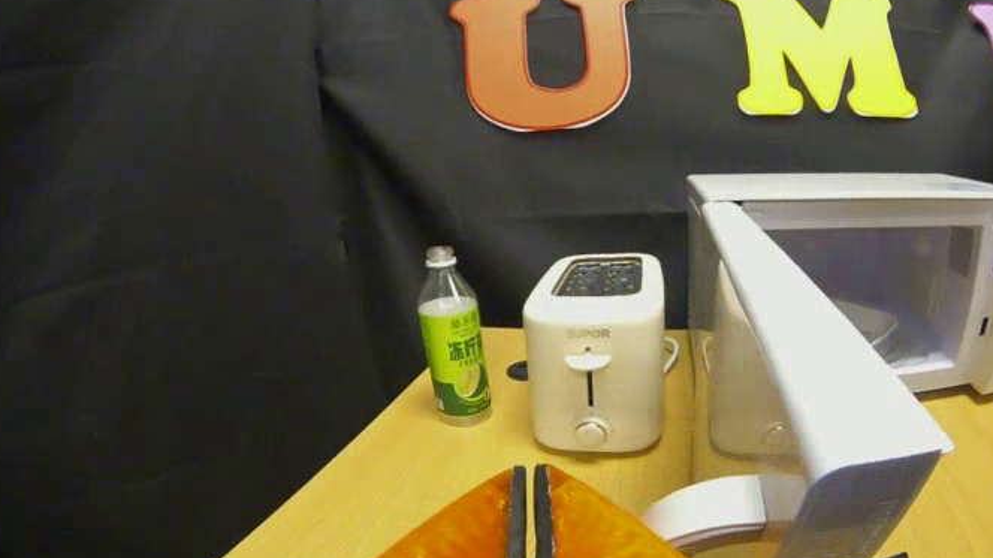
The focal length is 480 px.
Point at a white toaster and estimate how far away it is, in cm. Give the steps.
Position in the image: (594, 307)
Edges: (527, 356), (664, 351)
Size in the image = √((664 - 527)² + (356 - 351)²) = 137 px
Physical size ≈ 10.8 cm
Distance from the camera = focal length · physical size / size in the image = 480 · 10.8 / 137 = 37.8 cm
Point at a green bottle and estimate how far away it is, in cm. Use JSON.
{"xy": [449, 302], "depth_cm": 41.7}
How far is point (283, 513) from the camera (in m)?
0.29
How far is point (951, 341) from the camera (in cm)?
35.7
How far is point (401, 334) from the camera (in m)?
0.79
